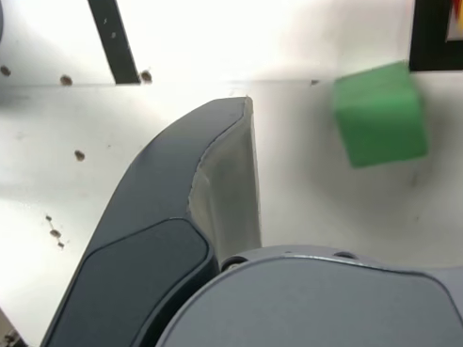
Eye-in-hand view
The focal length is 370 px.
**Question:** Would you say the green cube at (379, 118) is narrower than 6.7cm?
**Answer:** Yes.

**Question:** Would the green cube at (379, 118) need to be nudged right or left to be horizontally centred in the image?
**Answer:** left

